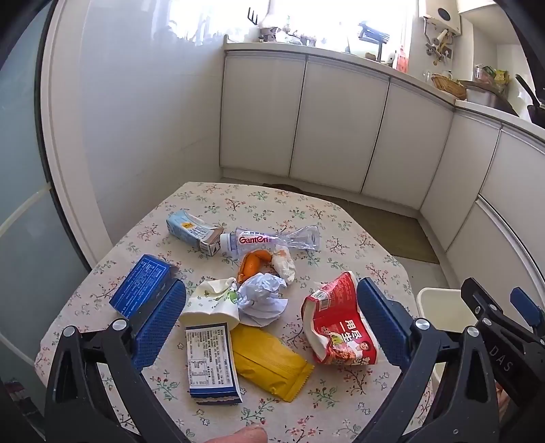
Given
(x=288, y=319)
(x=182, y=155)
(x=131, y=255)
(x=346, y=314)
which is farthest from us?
(x=182, y=155)

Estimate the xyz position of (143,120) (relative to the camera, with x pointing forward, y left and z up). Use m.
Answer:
(0.484, 0.382, 0.305)

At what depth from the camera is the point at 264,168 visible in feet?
3.641

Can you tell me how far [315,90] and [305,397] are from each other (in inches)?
41.15

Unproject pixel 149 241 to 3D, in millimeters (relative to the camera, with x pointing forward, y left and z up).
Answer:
(374, 249, -37)

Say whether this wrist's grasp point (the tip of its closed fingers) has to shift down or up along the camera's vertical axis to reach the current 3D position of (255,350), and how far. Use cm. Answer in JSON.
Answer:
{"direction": "down", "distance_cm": 12.3}

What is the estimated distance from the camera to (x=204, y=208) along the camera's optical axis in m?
0.479

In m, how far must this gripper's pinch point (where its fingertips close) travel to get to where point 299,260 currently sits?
0.263

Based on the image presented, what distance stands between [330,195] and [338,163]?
7.93 inches

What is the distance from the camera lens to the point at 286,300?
289 millimetres

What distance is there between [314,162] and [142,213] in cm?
82.1

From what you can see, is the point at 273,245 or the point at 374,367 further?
the point at 273,245

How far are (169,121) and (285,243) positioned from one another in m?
0.591

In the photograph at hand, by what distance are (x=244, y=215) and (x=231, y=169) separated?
0.781 meters

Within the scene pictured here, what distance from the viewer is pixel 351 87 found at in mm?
767

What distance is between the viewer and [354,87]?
2.507 feet

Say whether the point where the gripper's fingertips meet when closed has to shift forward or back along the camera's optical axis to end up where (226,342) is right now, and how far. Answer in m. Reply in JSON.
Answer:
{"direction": "forward", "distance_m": 0.086}

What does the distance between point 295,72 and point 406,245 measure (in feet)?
3.189

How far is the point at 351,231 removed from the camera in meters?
0.482

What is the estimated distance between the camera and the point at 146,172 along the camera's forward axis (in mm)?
577

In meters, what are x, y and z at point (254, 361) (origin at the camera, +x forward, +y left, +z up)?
(0.212, 0.021, -0.166)

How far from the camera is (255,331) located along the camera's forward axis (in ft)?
0.824

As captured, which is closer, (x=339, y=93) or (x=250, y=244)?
(x=250, y=244)

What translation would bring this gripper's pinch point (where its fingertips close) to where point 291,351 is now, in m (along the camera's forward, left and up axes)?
(0.097, -0.025, -0.126)

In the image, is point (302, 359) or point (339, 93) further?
point (339, 93)

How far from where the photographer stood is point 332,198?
1126 mm

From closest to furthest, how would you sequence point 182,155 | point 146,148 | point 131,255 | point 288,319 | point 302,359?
point 302,359, point 288,319, point 131,255, point 146,148, point 182,155
